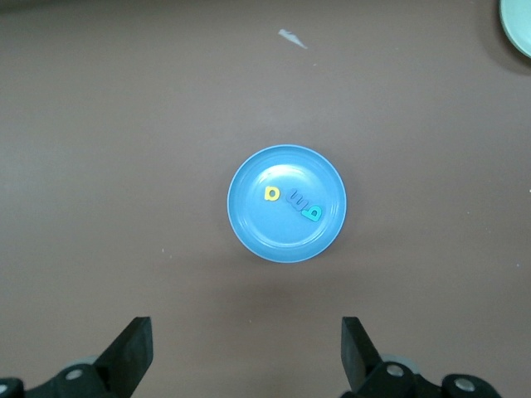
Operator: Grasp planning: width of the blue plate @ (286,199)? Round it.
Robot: Roughly 20 centimetres.
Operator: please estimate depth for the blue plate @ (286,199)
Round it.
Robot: Roughly 55 centimetres.
